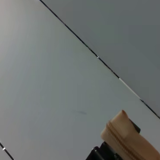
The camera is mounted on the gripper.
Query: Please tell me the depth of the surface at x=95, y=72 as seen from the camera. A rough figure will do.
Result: 88 centimetres
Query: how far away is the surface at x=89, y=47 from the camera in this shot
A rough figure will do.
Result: 90 centimetres
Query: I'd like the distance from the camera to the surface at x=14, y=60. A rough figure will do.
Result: 88 centimetres
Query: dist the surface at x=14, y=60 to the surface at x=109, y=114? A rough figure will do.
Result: 36 centimetres
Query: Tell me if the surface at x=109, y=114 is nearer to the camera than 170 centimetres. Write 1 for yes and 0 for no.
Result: 1
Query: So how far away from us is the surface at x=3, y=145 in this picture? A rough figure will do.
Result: 79 centimetres
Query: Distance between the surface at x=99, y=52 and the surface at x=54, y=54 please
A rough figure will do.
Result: 16 centimetres
